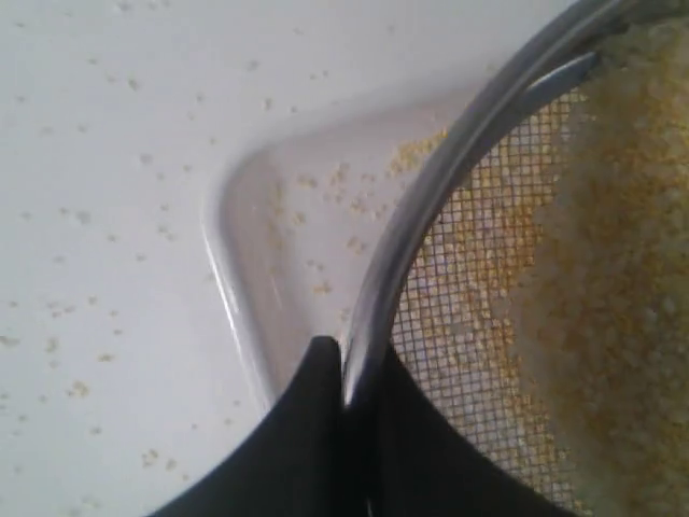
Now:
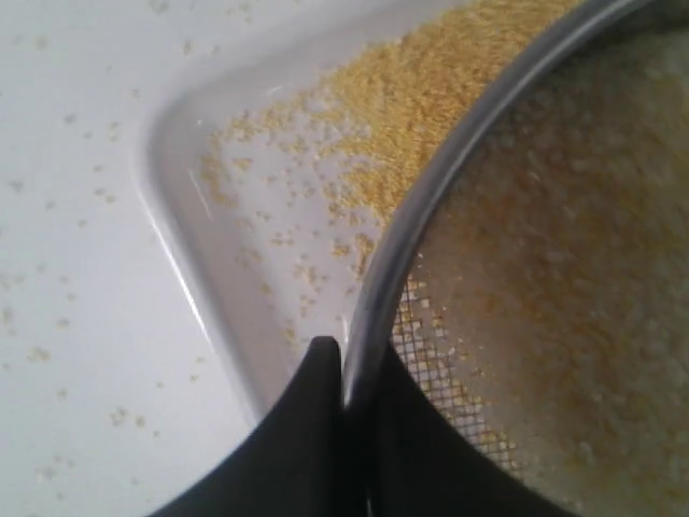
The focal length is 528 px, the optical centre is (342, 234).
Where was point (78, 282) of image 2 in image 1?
[128, 317]
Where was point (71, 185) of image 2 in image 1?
[136, 222]
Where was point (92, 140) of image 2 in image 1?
[162, 181]
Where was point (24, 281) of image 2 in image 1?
[75, 311]
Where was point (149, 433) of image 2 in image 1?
[178, 479]
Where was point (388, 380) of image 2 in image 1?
on the gripper
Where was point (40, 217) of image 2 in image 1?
[101, 249]
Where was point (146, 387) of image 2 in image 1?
[182, 430]
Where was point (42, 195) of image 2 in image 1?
[106, 228]
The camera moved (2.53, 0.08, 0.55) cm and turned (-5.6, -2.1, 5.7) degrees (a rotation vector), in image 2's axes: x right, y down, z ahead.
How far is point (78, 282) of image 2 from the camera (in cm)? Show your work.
Same point in image 1: (128, 317)
Lens distortion: small
Without the rotation = (128, 317) rotated by (5.6, 2.1, -5.7) degrees = (159, 283)
Disparity in x = 159 − 78 = 81 px
Pixels from centre = 159 − 342 = -183 px
Depth = (focal length × move right − pixels from centre × move ahead) / disparity = (528 × 2.53 − (-183) × 0.55) / 81 = (1335.84 − (-100.65)) / 81 = 1436.49 / 81 = 17.7 cm
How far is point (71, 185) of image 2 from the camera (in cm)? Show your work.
Same point in image 1: (136, 222)
Lens distortion: small
Without the rotation = (136, 222) rotated by (5.6, 2.1, -5.7) degrees = (154, 190)
Disparity in x = 154 − 71 = 83 px
Pixels from centre = 154 − 342 = -188 px
Depth = (focal length × move right − pixels from centre × move ahead) / disparity = (528 × 2.53 − (-188) × 0.55) / 83 = (1335.84 − (-103.4)) / 83 = 1439.24 / 83 = 17.3 cm
